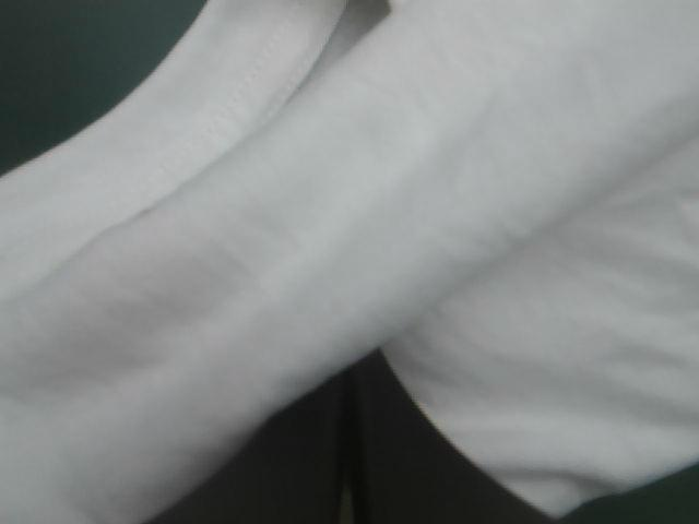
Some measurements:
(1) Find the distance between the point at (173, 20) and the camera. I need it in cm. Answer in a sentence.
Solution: From the viewpoint of this photo, the point at (173, 20) is 11.6 centimetres away.
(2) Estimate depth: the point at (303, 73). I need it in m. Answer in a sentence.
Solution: Measured from the camera, the point at (303, 73) is 0.113 metres away.
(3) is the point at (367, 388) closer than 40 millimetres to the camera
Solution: No.
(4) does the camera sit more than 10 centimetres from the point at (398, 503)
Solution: No.
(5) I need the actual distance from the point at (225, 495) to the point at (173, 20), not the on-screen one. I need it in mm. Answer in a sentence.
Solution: Between the point at (225, 495) and the point at (173, 20), the distance is 95 millimetres.
